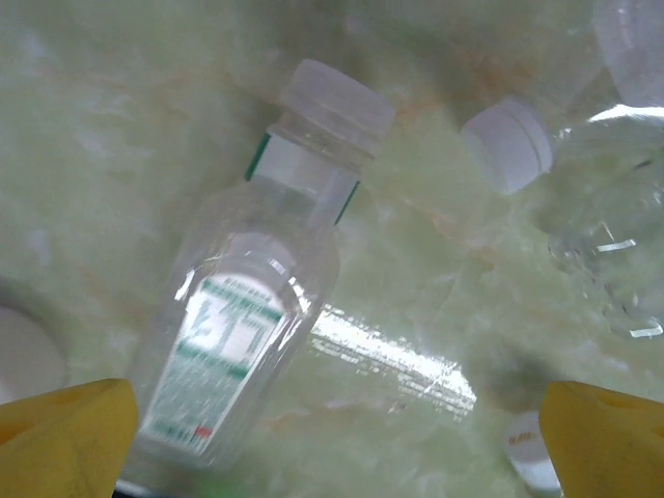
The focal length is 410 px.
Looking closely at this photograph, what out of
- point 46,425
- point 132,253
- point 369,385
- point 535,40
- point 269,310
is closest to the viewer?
point 46,425

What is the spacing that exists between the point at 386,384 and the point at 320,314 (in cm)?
5.5

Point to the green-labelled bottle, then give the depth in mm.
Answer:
(244,341), 145 mm

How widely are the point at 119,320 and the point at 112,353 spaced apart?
0.067 feet

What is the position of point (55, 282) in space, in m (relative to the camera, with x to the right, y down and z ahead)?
(-0.136, 0.017, 0.198)

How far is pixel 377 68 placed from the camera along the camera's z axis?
17.3cm

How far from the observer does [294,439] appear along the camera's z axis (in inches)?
9.04

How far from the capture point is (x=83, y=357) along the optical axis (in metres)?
0.21

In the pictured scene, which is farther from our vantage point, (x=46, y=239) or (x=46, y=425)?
(x=46, y=239)

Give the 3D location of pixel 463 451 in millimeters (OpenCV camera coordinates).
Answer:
(76, 118, 236)

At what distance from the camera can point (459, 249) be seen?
0.650 ft

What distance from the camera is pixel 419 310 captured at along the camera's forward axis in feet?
0.68

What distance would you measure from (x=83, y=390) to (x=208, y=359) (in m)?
0.07

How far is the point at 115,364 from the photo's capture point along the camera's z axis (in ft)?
0.70

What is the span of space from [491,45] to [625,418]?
0.509 ft

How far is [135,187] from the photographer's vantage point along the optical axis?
0.18 m

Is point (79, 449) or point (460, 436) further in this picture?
point (460, 436)

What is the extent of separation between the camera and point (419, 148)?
183 millimetres
